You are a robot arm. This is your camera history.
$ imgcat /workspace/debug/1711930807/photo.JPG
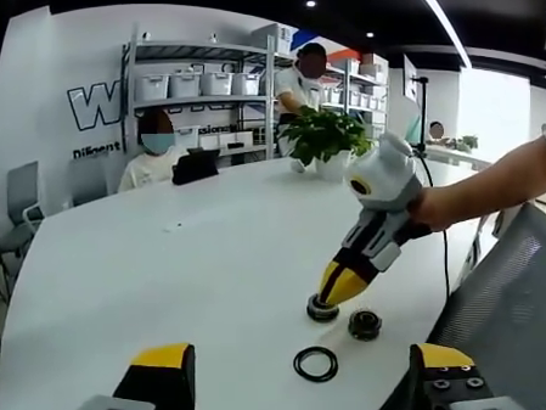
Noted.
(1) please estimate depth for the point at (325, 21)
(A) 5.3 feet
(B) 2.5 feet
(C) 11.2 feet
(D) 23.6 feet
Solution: (C) 11.2 feet
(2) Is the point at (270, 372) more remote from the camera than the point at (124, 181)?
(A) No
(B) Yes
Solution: (A) No
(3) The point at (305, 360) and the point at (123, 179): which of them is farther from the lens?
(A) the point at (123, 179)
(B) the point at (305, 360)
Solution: (A) the point at (123, 179)
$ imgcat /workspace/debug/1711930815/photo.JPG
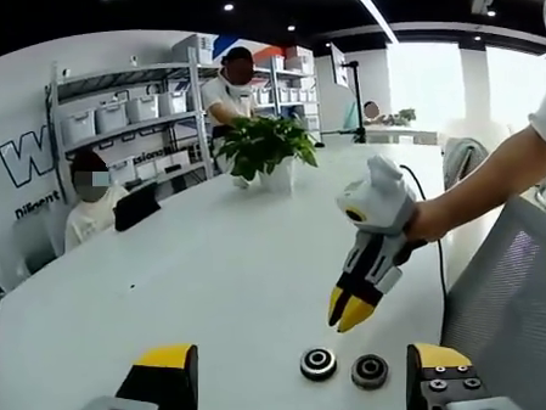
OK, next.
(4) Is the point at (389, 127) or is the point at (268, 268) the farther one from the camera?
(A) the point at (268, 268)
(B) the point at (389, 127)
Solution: (B) the point at (389, 127)
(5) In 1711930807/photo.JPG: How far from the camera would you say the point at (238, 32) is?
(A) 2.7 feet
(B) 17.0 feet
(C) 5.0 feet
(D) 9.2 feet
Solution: (D) 9.2 feet
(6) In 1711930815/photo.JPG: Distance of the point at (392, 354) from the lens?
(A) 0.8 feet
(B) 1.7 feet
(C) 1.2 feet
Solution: (A) 0.8 feet
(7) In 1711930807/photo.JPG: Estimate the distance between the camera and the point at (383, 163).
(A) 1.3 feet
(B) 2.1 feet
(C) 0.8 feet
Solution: (C) 0.8 feet
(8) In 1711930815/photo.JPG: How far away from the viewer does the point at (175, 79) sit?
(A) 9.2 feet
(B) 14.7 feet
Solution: (A) 9.2 feet
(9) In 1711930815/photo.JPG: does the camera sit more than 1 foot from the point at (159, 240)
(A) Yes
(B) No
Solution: (A) Yes
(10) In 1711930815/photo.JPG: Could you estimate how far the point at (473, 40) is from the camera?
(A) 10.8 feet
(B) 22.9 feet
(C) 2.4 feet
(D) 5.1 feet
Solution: (A) 10.8 feet
